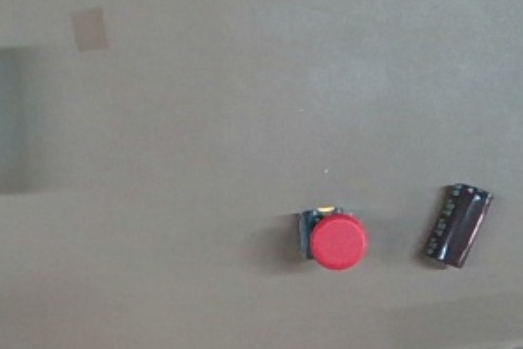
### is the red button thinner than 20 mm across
no

